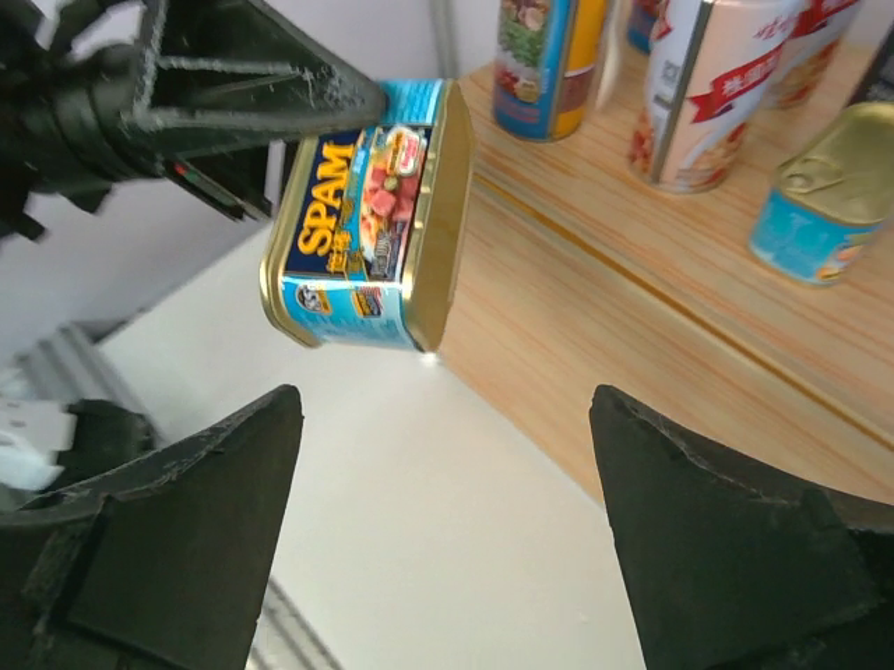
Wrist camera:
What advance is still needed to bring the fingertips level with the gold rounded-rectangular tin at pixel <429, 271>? 4.7 centimetres
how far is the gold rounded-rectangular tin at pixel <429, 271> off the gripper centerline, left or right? left 0.5 centimetres
